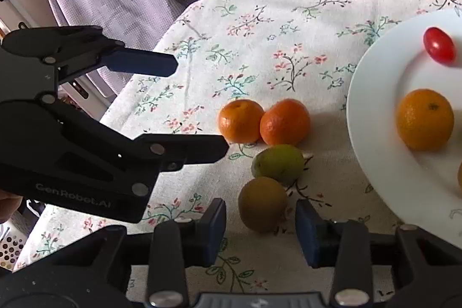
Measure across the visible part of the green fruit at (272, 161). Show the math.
Real size ≈ 2.9 cm
Edges: (255, 156), (303, 170)
Apparent size = √((303 − 255)² + (170 − 156)²) = 50 px
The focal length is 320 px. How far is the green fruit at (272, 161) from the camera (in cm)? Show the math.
Depth = focal length × real size ÷ apparent size = 320 × 2.9 ÷ 50 = 18.6 cm
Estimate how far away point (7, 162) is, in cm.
9.4
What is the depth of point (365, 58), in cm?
20.8
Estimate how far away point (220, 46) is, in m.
0.32
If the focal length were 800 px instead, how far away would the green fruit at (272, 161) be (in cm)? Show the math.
Depth = focal length × real size ÷ apparent size = 800 × 2.9 ÷ 50 = 46.4 cm
